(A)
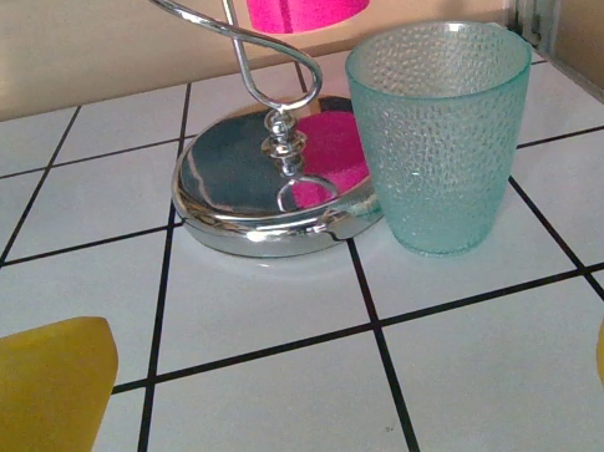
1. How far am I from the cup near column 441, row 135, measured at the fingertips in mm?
122 millimeters
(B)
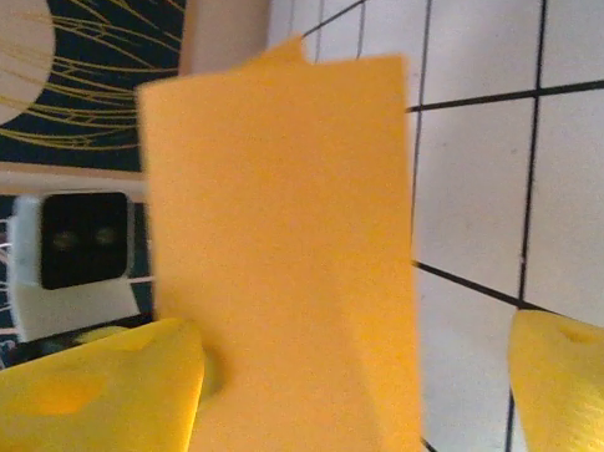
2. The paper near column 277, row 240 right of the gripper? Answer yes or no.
no
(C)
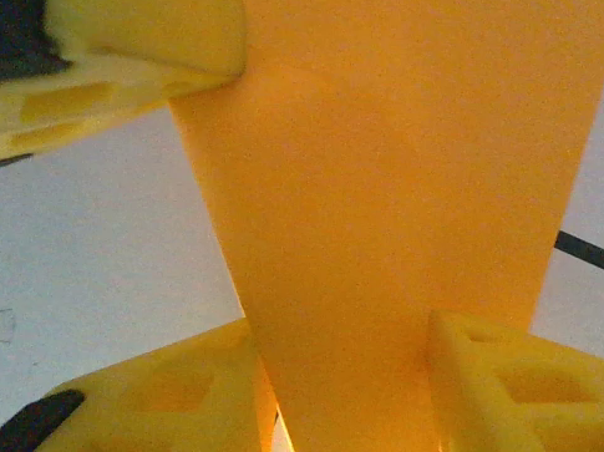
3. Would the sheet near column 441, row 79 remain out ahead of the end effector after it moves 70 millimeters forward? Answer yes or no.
no
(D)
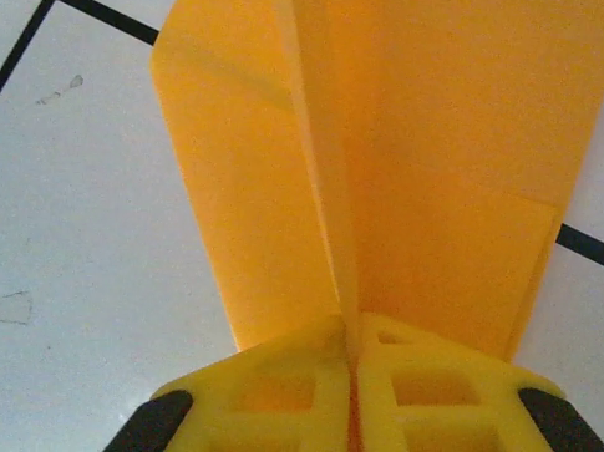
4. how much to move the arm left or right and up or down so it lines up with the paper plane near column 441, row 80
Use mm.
right 18 millimeters; up 42 millimeters
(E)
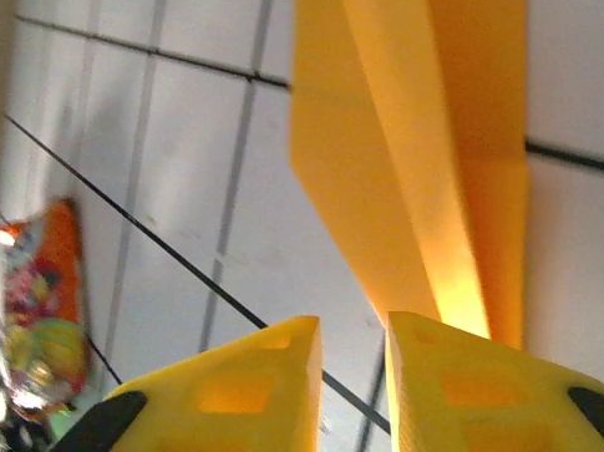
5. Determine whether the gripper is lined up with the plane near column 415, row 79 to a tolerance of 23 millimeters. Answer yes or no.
no
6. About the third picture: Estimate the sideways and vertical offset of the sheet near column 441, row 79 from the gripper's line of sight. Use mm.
right 20 millimeters; up 39 millimeters
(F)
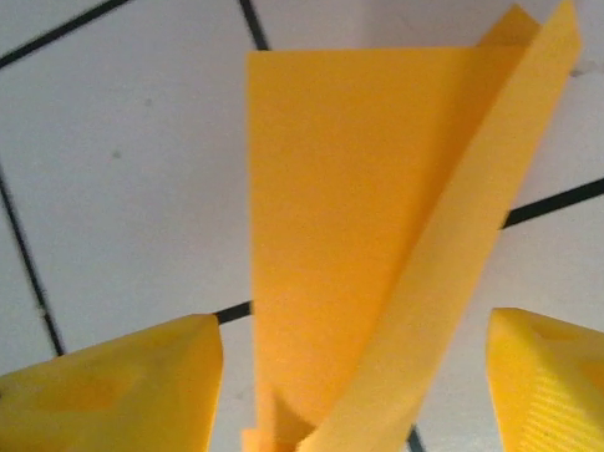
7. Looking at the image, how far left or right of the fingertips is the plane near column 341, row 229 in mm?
left 2 millimeters
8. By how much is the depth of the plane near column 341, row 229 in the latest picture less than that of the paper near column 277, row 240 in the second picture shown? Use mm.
31 millimeters
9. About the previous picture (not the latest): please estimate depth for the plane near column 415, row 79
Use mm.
149 millimeters
